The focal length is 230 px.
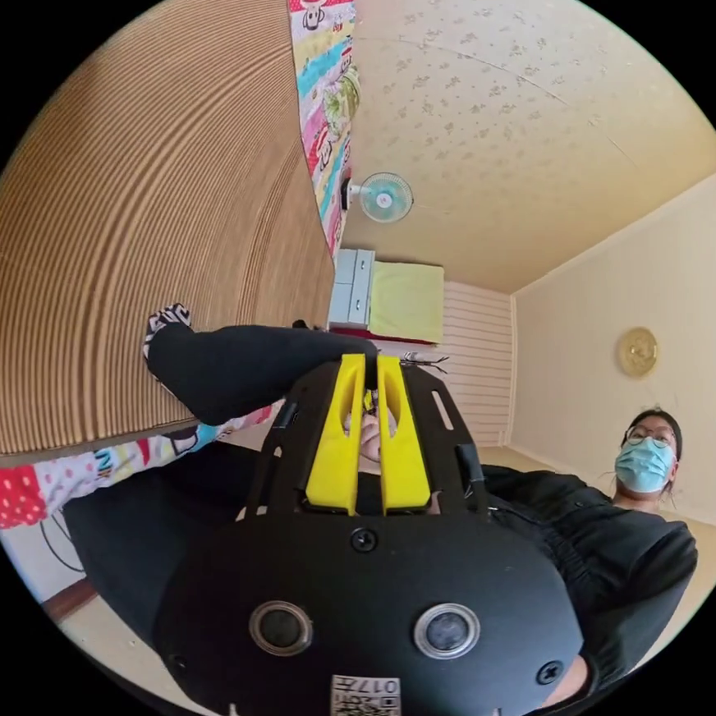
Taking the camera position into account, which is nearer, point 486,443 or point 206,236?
point 206,236

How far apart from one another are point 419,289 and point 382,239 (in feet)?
2.404

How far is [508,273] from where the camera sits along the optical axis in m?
2.408

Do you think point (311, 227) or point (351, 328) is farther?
point (351, 328)

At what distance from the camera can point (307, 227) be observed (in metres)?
0.819

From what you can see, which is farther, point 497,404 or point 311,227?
point 497,404

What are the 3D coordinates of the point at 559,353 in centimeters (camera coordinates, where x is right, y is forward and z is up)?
(226.9, 199.6, 5.8)

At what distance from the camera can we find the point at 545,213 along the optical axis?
1.296 meters

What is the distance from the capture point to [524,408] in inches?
103.53

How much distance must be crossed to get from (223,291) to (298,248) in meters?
0.459

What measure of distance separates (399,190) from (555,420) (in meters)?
2.805

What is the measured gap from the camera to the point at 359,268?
7.857 feet

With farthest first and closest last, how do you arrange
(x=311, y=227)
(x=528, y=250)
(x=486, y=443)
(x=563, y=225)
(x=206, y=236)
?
(x=486, y=443) → (x=528, y=250) → (x=563, y=225) → (x=311, y=227) → (x=206, y=236)

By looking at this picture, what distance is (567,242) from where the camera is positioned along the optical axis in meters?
1.496

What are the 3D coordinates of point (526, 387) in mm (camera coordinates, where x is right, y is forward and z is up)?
(2286, 2611, -395)

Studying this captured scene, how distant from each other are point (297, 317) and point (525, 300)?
312.3cm

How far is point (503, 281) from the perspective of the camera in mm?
2635

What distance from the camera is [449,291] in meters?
2.997

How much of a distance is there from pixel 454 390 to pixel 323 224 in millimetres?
2619

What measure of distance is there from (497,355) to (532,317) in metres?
0.755

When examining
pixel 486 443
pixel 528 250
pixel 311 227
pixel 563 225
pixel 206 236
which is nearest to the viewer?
pixel 206 236

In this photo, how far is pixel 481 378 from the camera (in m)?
2.954

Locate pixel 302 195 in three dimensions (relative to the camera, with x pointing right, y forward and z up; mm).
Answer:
(-202, 684, 563)
